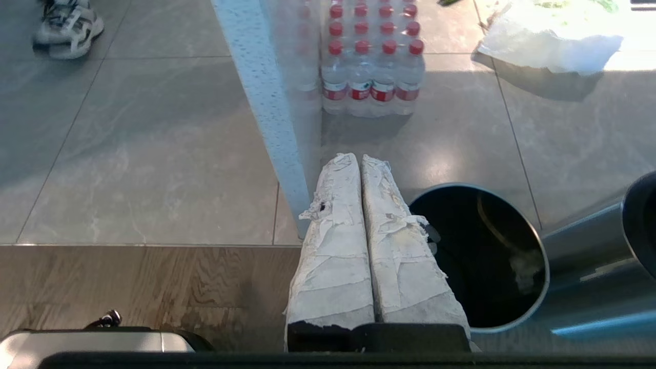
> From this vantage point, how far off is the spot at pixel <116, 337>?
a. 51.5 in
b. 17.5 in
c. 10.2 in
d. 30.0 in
b.
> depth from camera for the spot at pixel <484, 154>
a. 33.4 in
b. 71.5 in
a.
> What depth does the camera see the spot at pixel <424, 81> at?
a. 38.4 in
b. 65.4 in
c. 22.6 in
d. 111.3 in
a.
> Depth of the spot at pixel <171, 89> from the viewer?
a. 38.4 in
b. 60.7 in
a.
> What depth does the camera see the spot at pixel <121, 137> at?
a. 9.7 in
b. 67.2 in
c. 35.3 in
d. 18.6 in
c.
